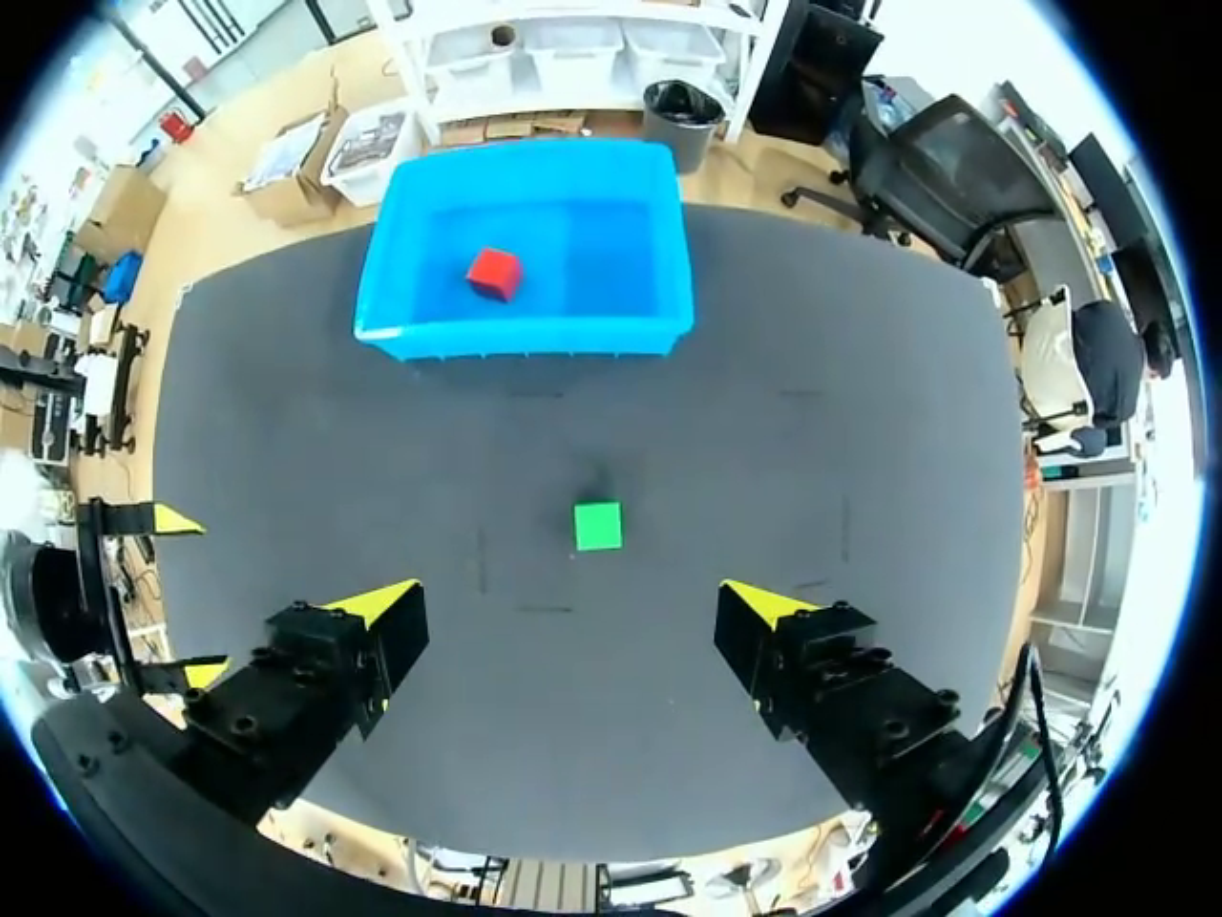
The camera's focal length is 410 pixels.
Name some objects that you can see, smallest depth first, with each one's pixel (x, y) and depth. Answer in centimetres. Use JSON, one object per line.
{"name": "green cube", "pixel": [598, 526], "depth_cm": 25.8}
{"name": "red cube", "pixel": [495, 274], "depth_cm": 27.3}
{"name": "blue plastic bin", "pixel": [594, 226], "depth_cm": 30.7}
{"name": "gray trash can", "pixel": [678, 115], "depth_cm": 89.3}
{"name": "cardboard box", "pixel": [298, 197], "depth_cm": 90.5}
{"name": "white plastic bin", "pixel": [365, 153], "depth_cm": 96.9}
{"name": "cardboard box", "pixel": [566, 123], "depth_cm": 105.9}
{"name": "cardboard box", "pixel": [508, 127], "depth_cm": 106.2}
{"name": "cardboard box", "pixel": [472, 130], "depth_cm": 107.0}

